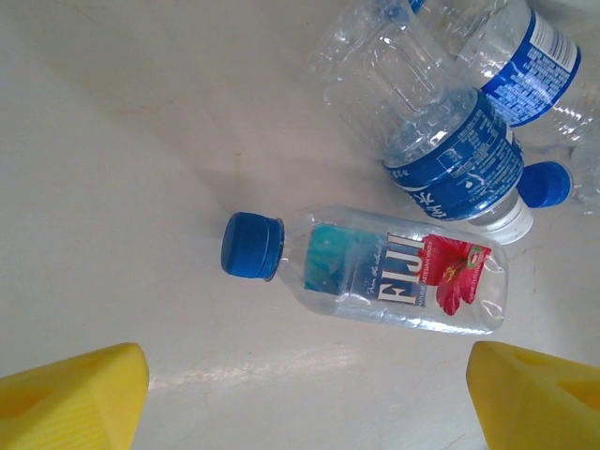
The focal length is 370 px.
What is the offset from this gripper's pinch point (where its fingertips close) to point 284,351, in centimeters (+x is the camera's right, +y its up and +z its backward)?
(-1.1, -4.0, -12.5)

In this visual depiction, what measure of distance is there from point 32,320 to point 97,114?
0.335 ft

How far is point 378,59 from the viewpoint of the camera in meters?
0.164

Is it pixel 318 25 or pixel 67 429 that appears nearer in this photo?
pixel 67 429

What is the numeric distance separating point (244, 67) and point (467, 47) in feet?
0.395

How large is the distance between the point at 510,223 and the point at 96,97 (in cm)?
23.1

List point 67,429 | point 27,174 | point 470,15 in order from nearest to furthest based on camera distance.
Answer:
point 67,429 < point 27,174 < point 470,15

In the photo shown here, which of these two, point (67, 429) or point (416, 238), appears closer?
point (67, 429)

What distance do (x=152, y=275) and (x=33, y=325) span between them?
5.7cm

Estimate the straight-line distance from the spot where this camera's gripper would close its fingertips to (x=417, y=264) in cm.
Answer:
10.8

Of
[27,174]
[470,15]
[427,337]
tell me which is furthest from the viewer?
[427,337]

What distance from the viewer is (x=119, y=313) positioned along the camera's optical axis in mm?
185

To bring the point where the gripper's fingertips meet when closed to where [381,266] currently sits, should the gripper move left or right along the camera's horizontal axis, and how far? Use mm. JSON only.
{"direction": "right", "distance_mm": 37}

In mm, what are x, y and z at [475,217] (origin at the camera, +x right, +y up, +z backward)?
(95, 4, -199)

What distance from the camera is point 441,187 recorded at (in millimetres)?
190

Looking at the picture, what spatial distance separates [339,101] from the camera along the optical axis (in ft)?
0.598

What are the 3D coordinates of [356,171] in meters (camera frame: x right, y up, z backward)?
(0.034, 0.033, -0.225)

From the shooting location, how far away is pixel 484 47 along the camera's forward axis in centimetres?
19.5

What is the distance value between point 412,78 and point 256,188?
0.317 feet

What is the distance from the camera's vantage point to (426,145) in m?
0.180

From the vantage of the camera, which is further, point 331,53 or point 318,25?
point 318,25

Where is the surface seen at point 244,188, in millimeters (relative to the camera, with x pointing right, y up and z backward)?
(-31, 19, -203)

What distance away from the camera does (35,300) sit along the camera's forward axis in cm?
17.2

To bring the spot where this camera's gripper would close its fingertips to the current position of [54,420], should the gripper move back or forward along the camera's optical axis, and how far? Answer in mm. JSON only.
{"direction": "back", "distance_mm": 31}

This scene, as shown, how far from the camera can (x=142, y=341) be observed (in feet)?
0.623

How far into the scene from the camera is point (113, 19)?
0.175m

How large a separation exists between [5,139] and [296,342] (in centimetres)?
17.9
